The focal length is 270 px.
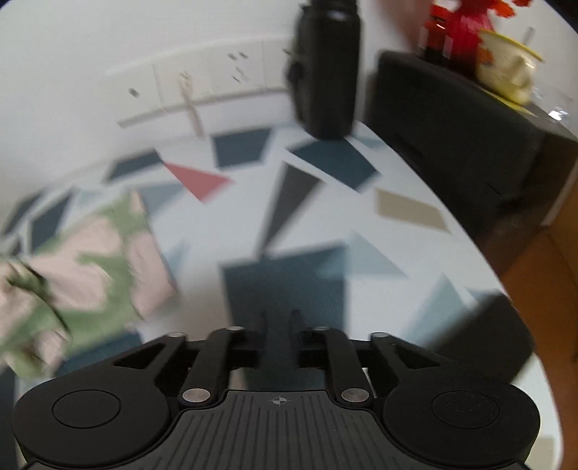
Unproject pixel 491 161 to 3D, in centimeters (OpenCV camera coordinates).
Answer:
(23.3, -9.7, 21.2)

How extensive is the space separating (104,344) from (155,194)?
200 mm

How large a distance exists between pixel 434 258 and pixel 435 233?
37 millimetres

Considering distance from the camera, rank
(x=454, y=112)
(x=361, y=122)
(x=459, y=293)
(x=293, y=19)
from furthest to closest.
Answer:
(x=361, y=122) → (x=293, y=19) → (x=454, y=112) → (x=459, y=293)

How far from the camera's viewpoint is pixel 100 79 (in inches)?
11.57

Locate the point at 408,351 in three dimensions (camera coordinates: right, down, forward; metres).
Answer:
(0.044, 0.033, 0.077)

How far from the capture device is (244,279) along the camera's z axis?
0.756 feet

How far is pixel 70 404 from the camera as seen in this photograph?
0.043 metres

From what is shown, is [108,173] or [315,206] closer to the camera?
[315,206]

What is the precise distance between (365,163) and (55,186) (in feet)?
1.762

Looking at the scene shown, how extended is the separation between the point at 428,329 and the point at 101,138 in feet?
1.723

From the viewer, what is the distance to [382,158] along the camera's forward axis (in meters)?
0.346

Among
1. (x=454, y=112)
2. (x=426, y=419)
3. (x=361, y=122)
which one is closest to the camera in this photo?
(x=426, y=419)

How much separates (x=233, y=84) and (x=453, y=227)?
0.370m

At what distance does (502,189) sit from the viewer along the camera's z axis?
0.209 m

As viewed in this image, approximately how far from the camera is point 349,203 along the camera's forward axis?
0.937ft

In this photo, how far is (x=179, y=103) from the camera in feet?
1.205

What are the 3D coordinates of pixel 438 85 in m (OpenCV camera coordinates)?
(0.204, -0.208, 0.249)

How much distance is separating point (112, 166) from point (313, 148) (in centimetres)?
33.3

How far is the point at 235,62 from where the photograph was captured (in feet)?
1.110

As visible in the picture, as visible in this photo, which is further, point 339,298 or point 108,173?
point 108,173

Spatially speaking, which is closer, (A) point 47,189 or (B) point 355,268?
(B) point 355,268

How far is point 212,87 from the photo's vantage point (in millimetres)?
361
